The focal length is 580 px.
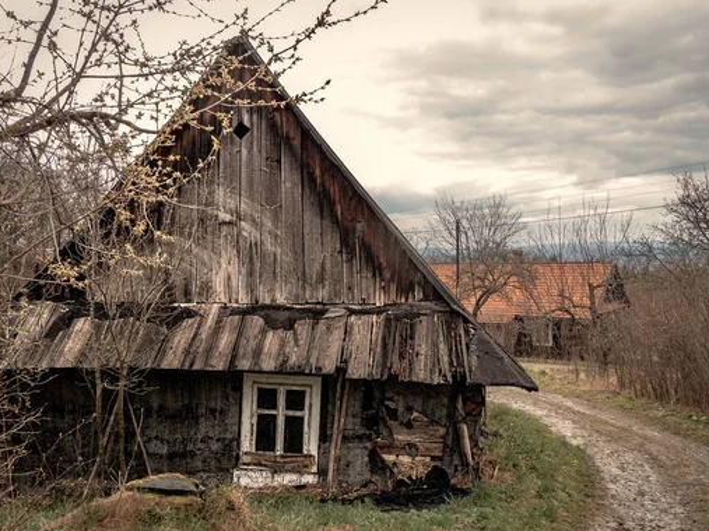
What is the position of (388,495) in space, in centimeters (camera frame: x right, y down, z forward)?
(52, 354, 899)

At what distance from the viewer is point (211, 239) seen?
32.6ft

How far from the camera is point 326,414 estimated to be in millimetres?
9390

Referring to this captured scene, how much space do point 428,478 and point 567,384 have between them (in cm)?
1510

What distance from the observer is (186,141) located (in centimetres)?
1012

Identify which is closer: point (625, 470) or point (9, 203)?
point (9, 203)

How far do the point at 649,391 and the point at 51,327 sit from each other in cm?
1720

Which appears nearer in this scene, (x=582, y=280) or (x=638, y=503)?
(x=638, y=503)

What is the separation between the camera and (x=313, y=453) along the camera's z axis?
9289mm

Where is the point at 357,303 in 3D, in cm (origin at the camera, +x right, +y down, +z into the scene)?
(5, 63, 963)

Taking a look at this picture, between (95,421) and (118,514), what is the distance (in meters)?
2.99

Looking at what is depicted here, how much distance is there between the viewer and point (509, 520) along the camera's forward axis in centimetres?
830

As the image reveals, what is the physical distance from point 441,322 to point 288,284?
2.59m

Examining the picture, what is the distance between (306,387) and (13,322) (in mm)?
4900

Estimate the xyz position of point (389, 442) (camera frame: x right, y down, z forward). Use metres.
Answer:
(0.55, 2.79, 9.21)

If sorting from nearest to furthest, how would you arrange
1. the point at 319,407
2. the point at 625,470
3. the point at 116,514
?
the point at 116,514, the point at 319,407, the point at 625,470

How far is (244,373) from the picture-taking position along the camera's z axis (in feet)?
31.3

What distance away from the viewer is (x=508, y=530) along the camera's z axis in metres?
7.99

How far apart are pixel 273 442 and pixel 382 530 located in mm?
2690

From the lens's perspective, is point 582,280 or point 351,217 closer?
point 351,217

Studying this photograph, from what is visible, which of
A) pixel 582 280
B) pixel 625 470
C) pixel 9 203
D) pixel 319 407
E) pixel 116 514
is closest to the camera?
pixel 9 203

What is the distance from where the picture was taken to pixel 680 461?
40.7ft

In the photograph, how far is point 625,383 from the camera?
65.6 ft
